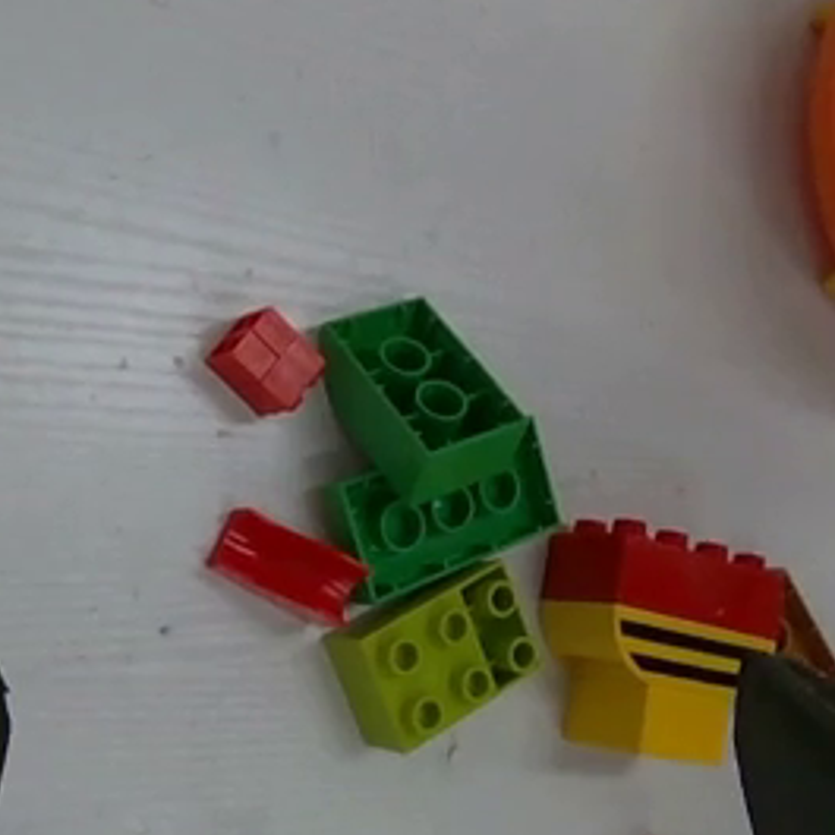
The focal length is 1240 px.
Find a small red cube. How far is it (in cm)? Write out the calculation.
Location: (263, 357)
Edges: (233, 327), (302, 396)
Size in the image = sqrt((302 - 233)**2 + (396 - 327)**2) = 98 px
Actual size ~ 2.3 cm
Depth = focal length * actual size / size in the image = 1240 * 2.3 / 98 = 29.1 cm
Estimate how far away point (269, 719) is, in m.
0.303
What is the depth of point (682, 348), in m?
0.380
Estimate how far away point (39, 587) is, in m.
0.273
